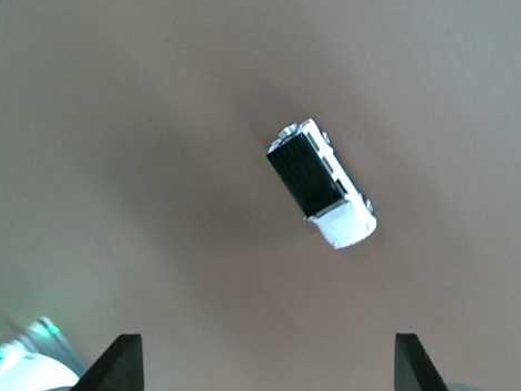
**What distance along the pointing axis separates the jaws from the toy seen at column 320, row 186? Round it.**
22cm

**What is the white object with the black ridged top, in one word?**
Car

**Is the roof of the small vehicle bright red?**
No, its roof is black.

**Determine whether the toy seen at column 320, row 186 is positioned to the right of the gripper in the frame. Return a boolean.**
True

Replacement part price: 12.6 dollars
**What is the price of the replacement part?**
The replacement part costs 12.6 dollars.

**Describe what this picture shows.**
A small white toy vehicle with a black roof sits on a plain brownish-grey surface, with dark gripper tips at the bottom edge and a shiny white object with a green glow in the lower left corner.

